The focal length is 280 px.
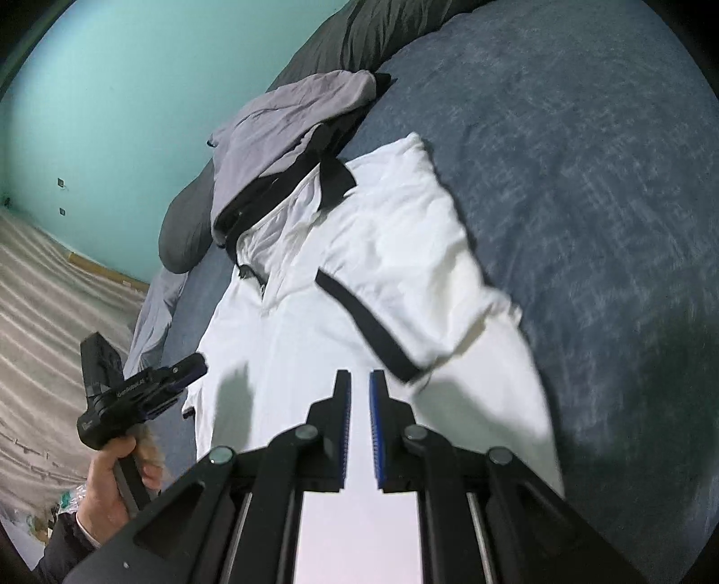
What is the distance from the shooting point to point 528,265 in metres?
0.128

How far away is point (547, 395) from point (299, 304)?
0.225 meters

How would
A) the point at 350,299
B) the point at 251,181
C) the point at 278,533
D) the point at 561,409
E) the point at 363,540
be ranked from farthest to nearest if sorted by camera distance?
the point at 251,181 → the point at 350,299 → the point at 363,540 → the point at 561,409 → the point at 278,533

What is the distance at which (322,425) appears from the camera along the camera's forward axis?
0.276ft

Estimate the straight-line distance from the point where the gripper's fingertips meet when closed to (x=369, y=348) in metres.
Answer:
0.053

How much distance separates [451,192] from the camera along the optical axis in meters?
0.189

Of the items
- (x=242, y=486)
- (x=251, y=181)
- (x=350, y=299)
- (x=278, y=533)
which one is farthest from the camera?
(x=251, y=181)

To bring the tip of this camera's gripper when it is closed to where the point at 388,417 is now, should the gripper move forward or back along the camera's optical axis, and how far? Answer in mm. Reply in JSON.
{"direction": "back", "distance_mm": 40}

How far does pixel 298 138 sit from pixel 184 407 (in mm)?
516

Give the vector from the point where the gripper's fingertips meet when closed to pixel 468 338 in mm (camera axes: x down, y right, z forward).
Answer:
(-20, 57, 6)

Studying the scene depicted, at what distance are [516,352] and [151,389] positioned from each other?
304 millimetres

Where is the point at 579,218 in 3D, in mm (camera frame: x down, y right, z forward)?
(-49, 122, 109)

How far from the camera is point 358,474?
0.143m

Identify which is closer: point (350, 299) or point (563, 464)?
point (563, 464)

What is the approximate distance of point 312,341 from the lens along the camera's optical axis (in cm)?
22.8

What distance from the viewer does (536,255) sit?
0.126m

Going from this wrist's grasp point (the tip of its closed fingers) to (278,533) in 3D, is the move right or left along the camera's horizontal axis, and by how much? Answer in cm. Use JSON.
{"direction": "left", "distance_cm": 1.8}

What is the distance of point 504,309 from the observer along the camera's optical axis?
0.125 meters

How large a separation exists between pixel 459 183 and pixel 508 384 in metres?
0.152

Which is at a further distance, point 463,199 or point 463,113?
point 463,113

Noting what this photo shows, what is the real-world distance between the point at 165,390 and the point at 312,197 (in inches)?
12.62

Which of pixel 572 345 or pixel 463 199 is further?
pixel 463 199

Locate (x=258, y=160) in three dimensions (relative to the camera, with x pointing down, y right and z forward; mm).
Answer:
(-290, -197, 458)

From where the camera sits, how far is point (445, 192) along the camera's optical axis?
0.585 feet

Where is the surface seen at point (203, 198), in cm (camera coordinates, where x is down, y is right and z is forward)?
(-41.9, -59.2, 87.2)

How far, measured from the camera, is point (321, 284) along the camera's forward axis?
0.243 meters

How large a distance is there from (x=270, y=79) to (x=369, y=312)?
3.322 feet
